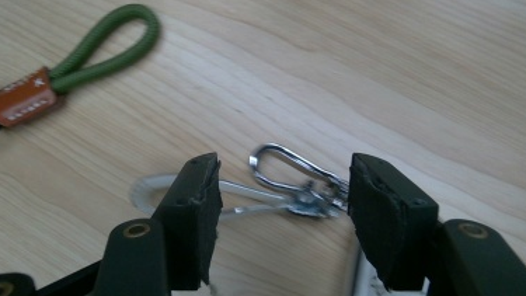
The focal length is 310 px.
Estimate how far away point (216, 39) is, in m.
0.165
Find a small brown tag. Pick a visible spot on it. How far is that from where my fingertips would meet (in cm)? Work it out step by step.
Where the fingertips would meet: at (284, 177), depth ~ 11.2 cm
Small brown tag: at (25, 97), depth ~ 16.1 cm
Forward = object depth - fingertip depth = 16.1 - 11.2 = 4.9 cm
Right of the fingertips ~ -13.3 cm
Down from the fingertips ~ -4.0 cm
Total distance = sqrt(forward**2 + right**2 + down**2) = sqrt(4.9**2 + (-13.3)**2 + (-4.0)**2) = 14.7 cm
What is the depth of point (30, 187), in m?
0.164
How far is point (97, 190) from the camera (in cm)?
16.1
